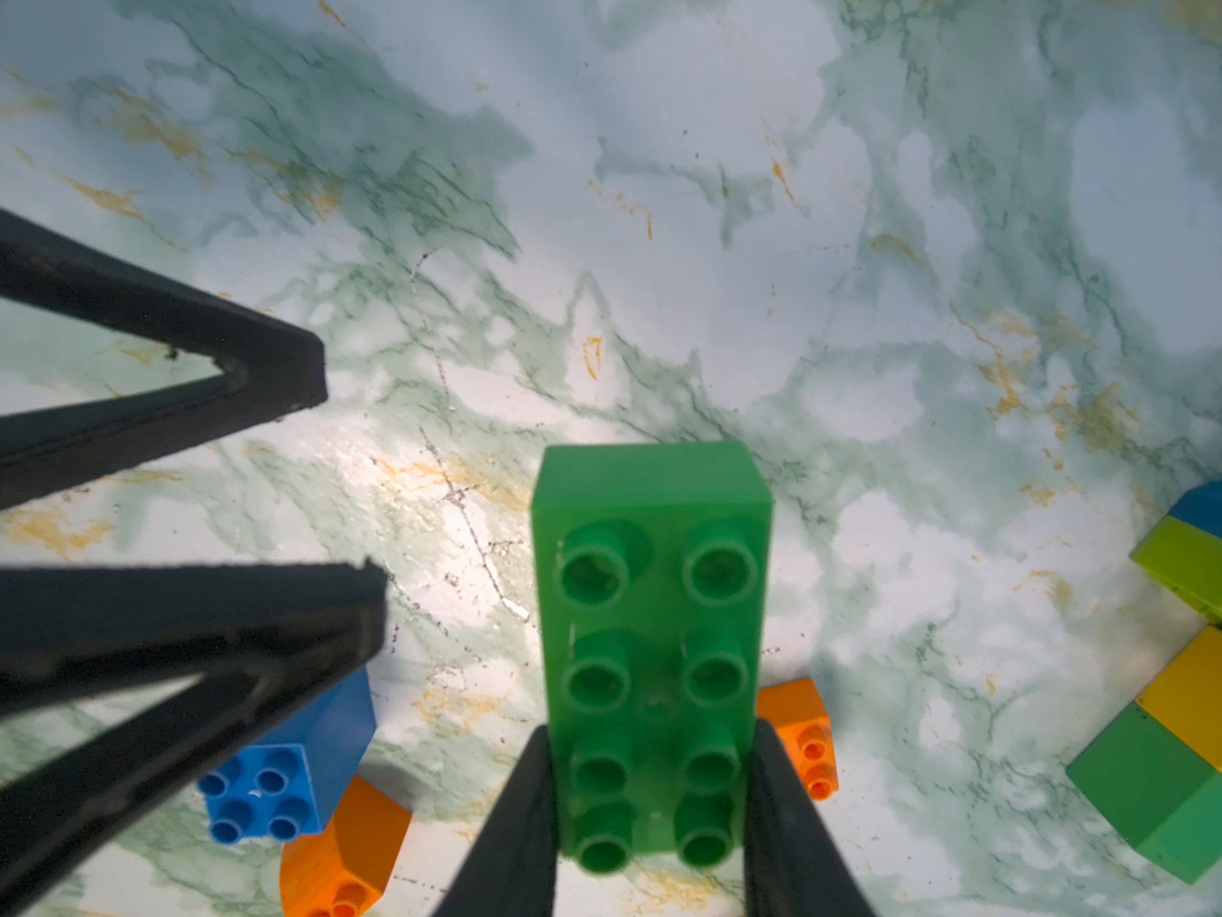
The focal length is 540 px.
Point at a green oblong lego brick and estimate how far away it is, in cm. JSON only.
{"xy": [649, 644], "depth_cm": 7.6}
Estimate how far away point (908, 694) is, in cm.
20.6
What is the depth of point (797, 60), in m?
0.15
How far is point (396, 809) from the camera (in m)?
0.21
